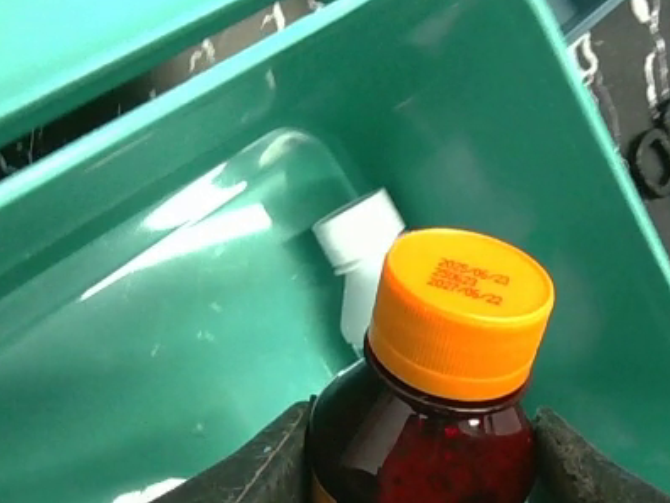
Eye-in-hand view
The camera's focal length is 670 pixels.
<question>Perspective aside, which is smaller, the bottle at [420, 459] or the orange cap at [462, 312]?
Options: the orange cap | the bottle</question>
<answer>the orange cap</answer>
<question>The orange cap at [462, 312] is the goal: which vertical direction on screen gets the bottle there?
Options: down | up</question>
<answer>up</answer>
